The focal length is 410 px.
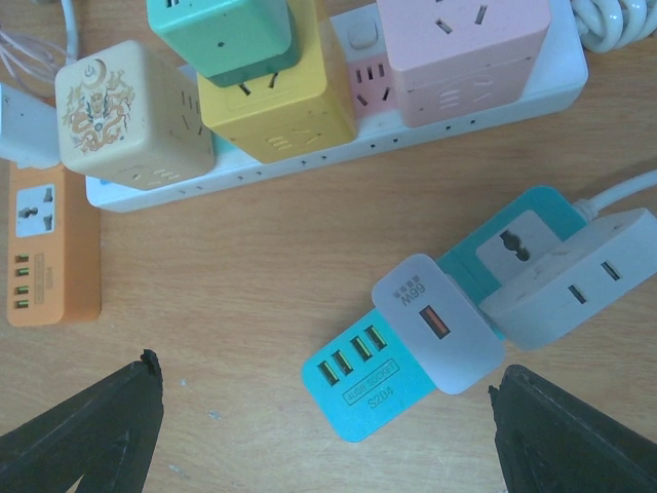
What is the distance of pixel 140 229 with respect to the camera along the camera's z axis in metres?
0.29

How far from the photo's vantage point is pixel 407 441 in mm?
223

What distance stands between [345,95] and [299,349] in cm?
14.8

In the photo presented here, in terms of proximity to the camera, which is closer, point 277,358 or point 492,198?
point 492,198

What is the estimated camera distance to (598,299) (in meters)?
0.13

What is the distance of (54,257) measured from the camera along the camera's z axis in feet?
0.87

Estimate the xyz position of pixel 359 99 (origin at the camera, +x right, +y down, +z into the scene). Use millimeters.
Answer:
(19, -79, 220)

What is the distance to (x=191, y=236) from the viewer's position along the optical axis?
27.4 cm

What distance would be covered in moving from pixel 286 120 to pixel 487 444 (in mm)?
194

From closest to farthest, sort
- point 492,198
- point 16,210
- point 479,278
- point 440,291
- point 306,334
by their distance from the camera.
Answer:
point 440,291
point 479,278
point 492,198
point 306,334
point 16,210

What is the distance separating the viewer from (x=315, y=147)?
21.7 cm

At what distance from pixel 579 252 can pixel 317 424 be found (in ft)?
0.56

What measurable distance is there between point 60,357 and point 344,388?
0.22 m

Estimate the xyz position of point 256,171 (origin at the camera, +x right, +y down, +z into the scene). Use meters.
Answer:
(-0.042, -0.044, 0.243)

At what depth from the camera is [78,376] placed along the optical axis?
0.29 m

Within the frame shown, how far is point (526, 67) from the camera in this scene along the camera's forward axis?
16.6cm

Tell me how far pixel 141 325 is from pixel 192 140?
14.0 cm

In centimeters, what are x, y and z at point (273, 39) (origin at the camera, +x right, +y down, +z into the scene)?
(-1.9, -7.5, 14.7)

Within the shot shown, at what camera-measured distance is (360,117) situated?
0.22 metres

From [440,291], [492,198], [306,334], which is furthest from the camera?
[306,334]

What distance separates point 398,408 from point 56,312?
22.3 centimetres

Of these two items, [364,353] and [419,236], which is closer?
[364,353]

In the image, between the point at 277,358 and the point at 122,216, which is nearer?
the point at 277,358
